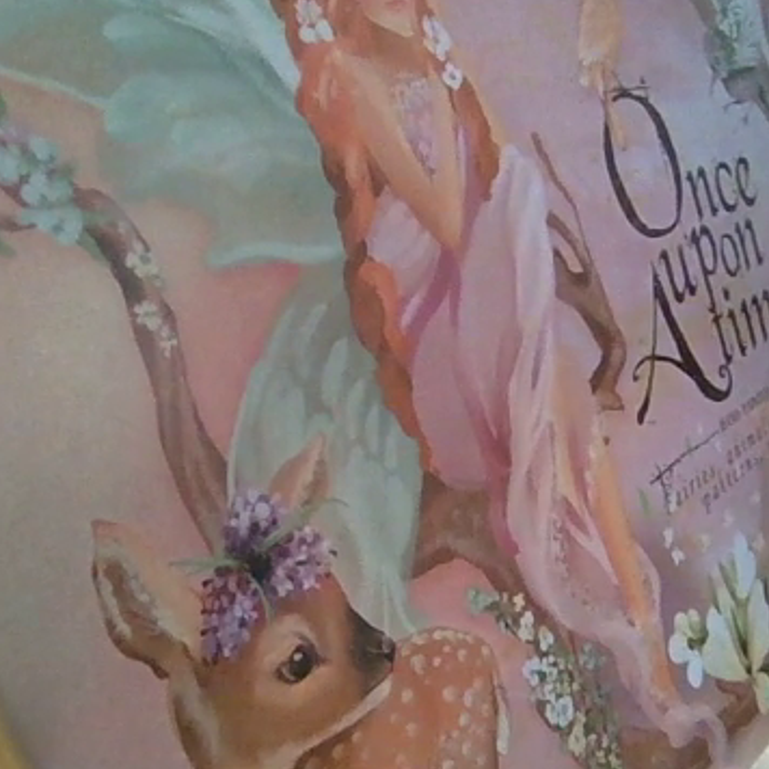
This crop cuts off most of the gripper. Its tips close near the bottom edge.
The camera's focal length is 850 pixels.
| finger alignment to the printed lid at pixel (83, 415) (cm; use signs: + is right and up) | [-2.6, 4.1] |
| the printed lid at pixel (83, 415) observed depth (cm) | 7.6 |
